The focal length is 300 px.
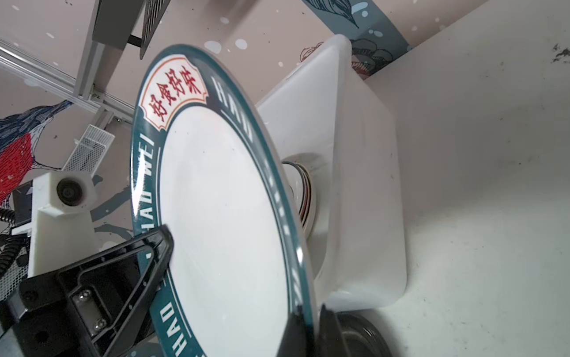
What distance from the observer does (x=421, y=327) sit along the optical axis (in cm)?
30.4

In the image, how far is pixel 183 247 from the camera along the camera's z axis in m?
0.197

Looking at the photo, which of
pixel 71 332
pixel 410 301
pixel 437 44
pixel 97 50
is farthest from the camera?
pixel 97 50

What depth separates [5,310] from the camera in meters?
0.201

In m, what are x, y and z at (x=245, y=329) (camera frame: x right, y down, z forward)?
(-0.018, 0.066, 0.149)

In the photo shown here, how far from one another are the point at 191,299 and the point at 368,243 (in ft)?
0.545

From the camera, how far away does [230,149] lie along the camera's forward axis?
0.143 m

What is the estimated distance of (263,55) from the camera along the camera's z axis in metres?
0.582

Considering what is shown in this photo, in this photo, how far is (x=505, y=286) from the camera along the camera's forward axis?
0.832 feet

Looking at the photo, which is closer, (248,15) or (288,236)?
(288,236)

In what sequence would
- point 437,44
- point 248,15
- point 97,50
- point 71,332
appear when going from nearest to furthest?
point 71,332, point 437,44, point 248,15, point 97,50

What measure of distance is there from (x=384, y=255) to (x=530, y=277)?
0.124 metres

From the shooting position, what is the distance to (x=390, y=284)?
1.016 feet

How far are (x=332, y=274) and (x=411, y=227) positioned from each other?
0.534 ft

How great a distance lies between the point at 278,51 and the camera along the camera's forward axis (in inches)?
22.25

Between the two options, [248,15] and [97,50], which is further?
[97,50]

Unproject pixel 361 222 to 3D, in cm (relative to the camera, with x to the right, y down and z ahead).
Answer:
(7.4, 3.9, 28.2)

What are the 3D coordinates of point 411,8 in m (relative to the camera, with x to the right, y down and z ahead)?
(0.199, -0.249, 0.431)

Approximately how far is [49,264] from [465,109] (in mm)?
428

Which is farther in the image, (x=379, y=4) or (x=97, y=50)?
(x=97, y=50)

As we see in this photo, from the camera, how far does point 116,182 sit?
0.785 m

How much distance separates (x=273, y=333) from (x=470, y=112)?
34.0 centimetres

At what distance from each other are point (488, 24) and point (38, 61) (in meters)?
0.900
